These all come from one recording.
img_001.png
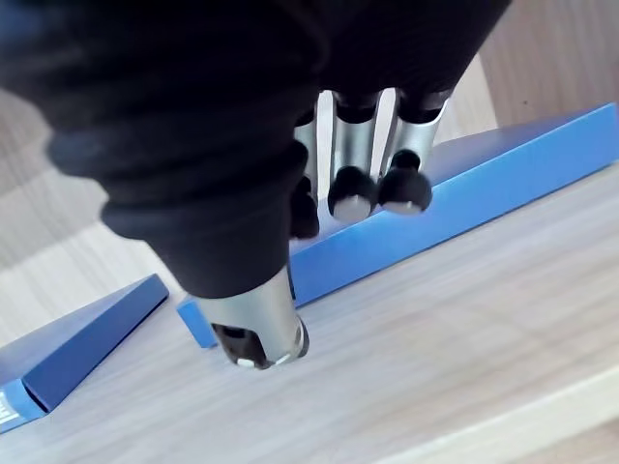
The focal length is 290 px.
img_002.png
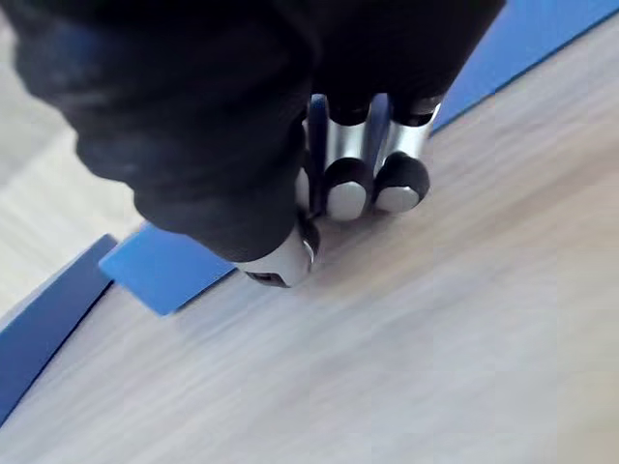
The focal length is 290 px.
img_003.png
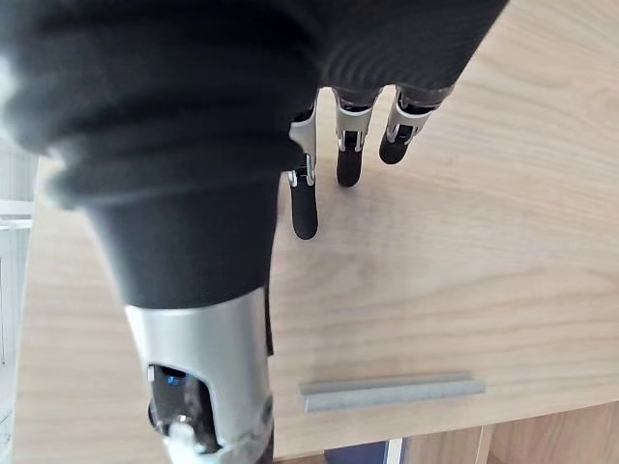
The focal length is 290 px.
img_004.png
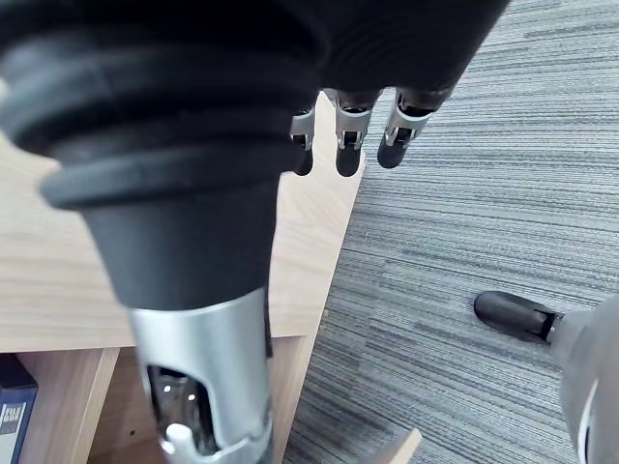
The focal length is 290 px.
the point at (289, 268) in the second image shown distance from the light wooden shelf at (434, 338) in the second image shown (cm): 5
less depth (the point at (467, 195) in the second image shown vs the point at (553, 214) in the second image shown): point at (553, 214) in the second image shown
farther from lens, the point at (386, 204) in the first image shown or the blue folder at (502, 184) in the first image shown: blue folder at (502, 184) in the first image shown
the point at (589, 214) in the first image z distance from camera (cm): 14
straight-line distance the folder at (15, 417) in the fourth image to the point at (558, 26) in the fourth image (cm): 110
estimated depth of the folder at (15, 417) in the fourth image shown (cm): 33
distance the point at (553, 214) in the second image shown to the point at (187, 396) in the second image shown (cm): 14
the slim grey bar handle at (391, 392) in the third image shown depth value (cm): 22
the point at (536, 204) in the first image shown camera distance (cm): 17
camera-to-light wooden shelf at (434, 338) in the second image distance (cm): 8
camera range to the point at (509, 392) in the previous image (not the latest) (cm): 26
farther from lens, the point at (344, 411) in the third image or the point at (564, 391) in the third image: point at (564, 391) in the third image
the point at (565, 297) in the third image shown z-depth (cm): 28
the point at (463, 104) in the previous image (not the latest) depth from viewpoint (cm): 25
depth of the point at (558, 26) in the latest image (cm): 57
